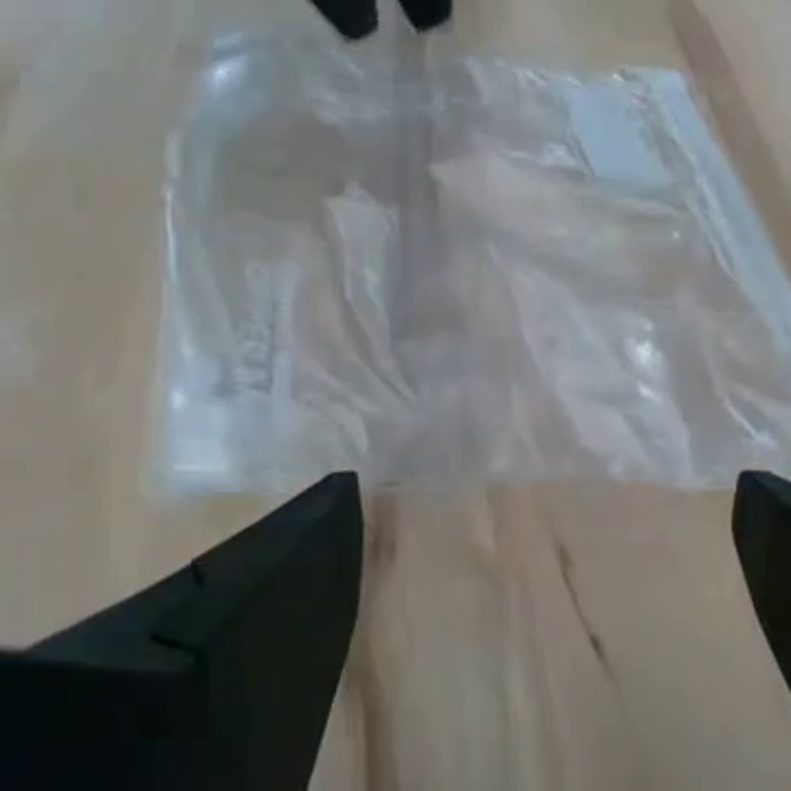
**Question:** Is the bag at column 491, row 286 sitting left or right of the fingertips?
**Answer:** Left

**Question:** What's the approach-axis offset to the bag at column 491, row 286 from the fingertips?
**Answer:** 0.090 metres

